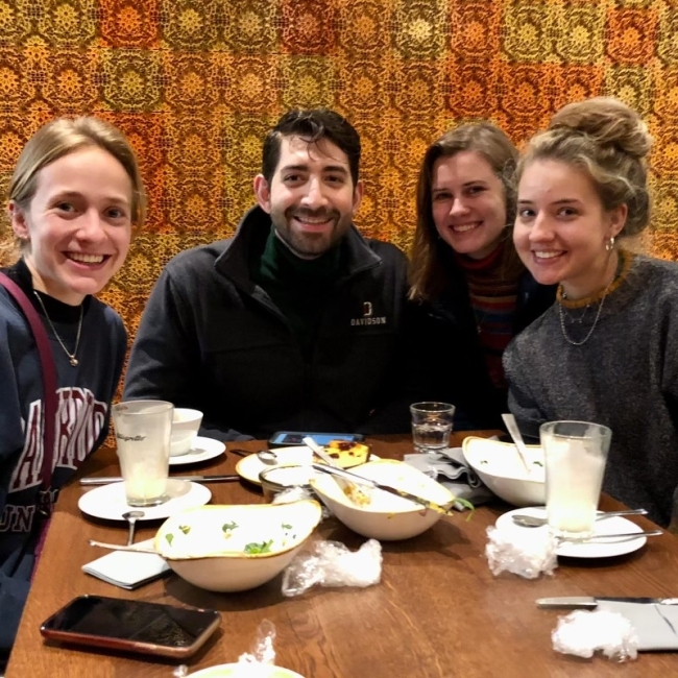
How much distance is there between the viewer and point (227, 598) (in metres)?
0.85

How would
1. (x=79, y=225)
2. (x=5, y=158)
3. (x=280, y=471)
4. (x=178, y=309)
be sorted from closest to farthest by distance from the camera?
(x=280, y=471), (x=79, y=225), (x=178, y=309), (x=5, y=158)

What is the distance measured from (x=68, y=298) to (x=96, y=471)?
0.41m

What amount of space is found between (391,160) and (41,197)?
1.69m

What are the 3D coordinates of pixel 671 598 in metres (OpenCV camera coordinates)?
(0.38, 0.30, 0.84)

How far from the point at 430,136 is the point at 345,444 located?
1920 mm

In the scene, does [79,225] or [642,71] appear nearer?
[79,225]

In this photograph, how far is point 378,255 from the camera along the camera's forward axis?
224cm

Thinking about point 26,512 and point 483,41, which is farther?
point 483,41

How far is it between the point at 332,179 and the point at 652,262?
0.93 metres

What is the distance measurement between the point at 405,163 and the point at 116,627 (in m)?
2.42

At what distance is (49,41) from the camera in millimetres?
2617

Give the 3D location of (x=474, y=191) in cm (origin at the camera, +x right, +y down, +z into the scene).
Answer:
(38, -42, 205)

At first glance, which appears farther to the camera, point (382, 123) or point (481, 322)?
point (382, 123)

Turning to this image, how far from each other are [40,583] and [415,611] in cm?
45

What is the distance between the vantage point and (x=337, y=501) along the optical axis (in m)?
1.00

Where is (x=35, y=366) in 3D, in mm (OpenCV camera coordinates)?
(-568, 52, 1360)

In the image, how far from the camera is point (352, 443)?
1.32 m

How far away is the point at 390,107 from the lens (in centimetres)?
285

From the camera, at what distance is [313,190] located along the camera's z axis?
2.06 m

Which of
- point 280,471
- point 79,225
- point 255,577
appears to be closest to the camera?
point 255,577

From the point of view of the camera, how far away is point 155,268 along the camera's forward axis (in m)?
2.80

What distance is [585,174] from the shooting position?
1.57m
